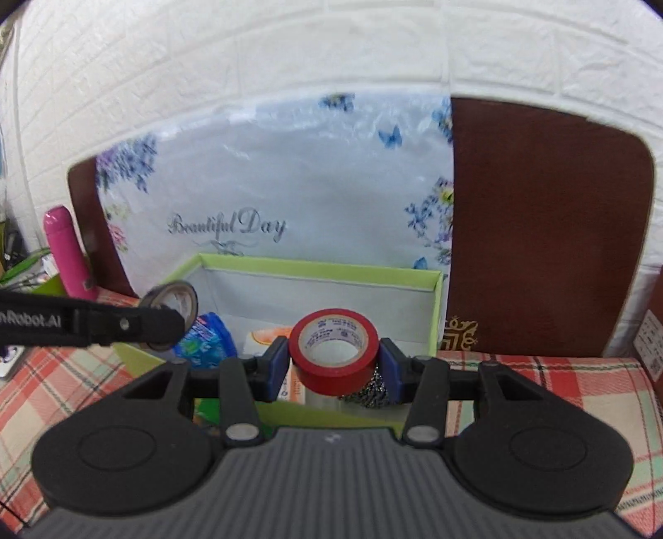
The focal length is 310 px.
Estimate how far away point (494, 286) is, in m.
0.255
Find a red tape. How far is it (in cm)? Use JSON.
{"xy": [330, 324], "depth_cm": 14.8}
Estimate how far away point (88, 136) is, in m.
0.358
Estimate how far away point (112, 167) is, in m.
0.337
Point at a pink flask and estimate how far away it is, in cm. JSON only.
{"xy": [70, 275], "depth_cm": 41.6}
